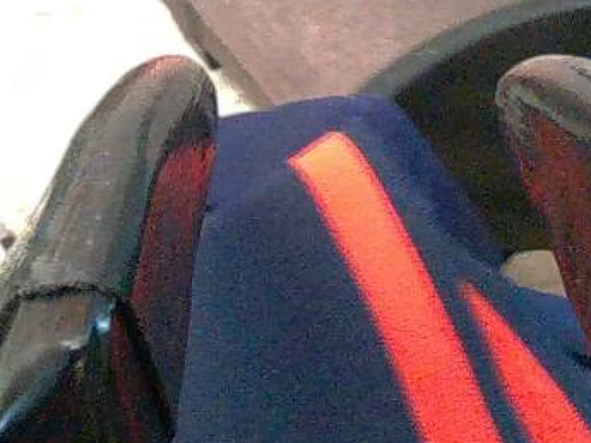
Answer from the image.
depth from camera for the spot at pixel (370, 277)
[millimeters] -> Estimated at 129mm.
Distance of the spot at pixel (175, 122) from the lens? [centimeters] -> The depth is 7.9cm.
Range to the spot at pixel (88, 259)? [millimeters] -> Somewhere near 62mm.
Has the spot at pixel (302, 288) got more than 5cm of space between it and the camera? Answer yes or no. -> Yes.
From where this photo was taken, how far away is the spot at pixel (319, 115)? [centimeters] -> Looks like 16.8cm.
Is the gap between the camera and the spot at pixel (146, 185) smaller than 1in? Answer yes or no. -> No.
